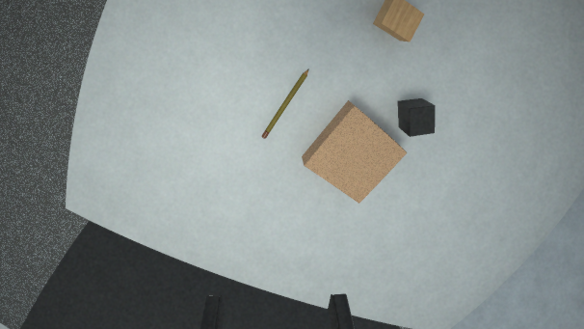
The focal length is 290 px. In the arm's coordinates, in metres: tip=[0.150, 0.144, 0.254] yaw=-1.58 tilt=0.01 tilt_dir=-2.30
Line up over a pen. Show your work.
Pen: at (285, 104)
Where the gripper would land: (271, 117)
Offset right in the image ≈ 0.019 m
Offset up in the image ≈ 0.020 m
Image right, in the arm's axes = (cos(yaw), sin(yaw)) = (cos(-1.58), sin(-1.58)) = (-0.009, -1.000)
Image up, in the arm's axes = (-sin(yaw), cos(yaw)) = (1.000, -0.009)
Move = offset right × image right + offset up × image up = 0.019 × (-0.009, -1.000) + 0.020 × (1.000, -0.009) = (0.020, -0.019) m
Goal = tip + move = (0.150, 0.144) + (0.020, -0.019) = (0.170, 0.125) m
Distance to move = √(0.020² + (-0.019)²) = 0.028 m
Lined up already (within 0.02 m)? 0.028 ≥ 0.02, so no
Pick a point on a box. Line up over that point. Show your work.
Box: at (353, 152)
Where the gripper would land: (271, 117)
Offset right in the image ≈ 0.111 m
Offset up in the image ≈ -0.040 m
Image right, in the arm's axes = (cos(yaw), sin(yaw)) = (cos(-1.58), sin(-1.58)) = (-0.009, -1.000)
Image up, in the arm's axes = (-sin(yaw), cos(yaw)) = (1.000, -0.009)
Move = offset right × image right + offset up × image up = 0.111 × (-0.009, -1.000) + (-0.040) × (1.000, -0.009) = (-0.041, -0.111) m
Goal = tip + move = (0.150, 0.144) + (-0.041, -0.111) = (0.109, 0.033) m
Distance to move = √((-0.041)² + (-0.111)²) = 0.118 m
Lined up already (within 0.02 m)? 0.118 ≥ 0.02, so no
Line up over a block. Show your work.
Block: at (416, 117)
Where the gripper would land: (271, 117)
Offset right in the image ≈ 0.194 m
Offset up in the image ≈ 0.020 m
Image right, in the arm's axes = (cos(yaw), sin(yaw)) = (cos(-1.58), sin(-1.58)) = (-0.009, -1.000)
Image up, in the arm's axes = (-sin(yaw), cos(yaw)) = (1.000, -0.009)
Move = offset right × image right + offset up × image up = 0.194 × (-0.009, -1.000) + 0.020 × (1.000, -0.009) = (0.018, -0.194) m
Goal = tip + move = (0.150, 0.144) + (0.018, -0.194) = (0.168, -0.050) m
Distance to move = √(0.018² + (-0.194)²) = 0.195 m
Lined up already (within 0.02 m)? 0.195 ≥ 0.02, so no
